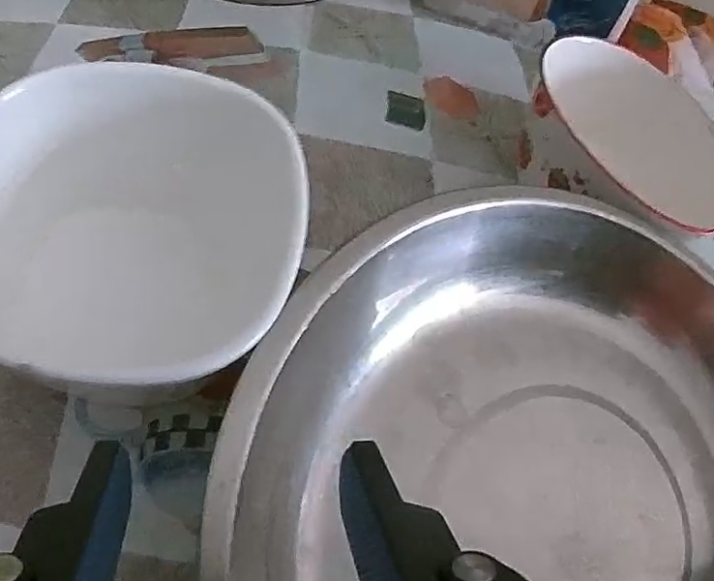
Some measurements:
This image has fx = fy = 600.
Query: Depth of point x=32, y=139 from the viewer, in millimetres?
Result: about 171 millimetres
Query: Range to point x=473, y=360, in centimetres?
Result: about 19.3 centimetres
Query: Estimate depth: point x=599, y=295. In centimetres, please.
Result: about 21.5 centimetres
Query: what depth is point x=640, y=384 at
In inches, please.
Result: about 8.1 inches
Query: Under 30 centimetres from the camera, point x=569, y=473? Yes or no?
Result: yes
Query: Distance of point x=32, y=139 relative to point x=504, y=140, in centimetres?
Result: about 22.5 centimetres
